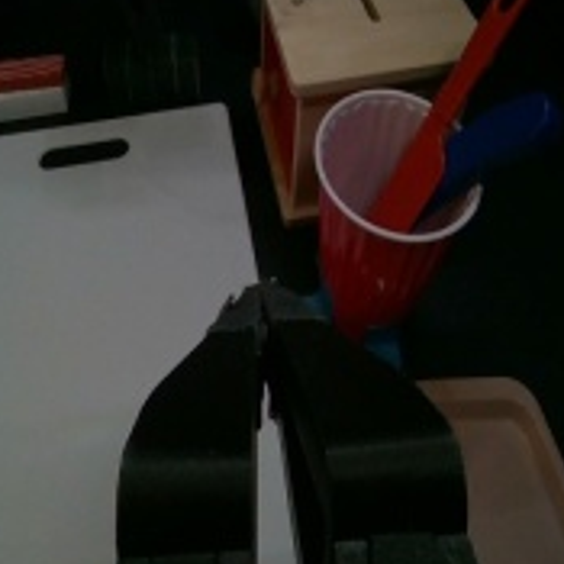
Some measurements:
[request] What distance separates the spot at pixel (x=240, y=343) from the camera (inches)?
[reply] 4.1 inches
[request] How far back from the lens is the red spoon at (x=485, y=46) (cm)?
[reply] 30.4 centimeters
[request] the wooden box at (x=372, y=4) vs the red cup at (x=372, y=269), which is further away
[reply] the wooden box
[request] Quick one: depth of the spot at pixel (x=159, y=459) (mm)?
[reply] 74 millimeters
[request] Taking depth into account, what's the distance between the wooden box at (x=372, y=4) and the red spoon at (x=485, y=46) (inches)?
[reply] 4.8 inches
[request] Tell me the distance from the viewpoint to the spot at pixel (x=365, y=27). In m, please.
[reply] 0.378 meters
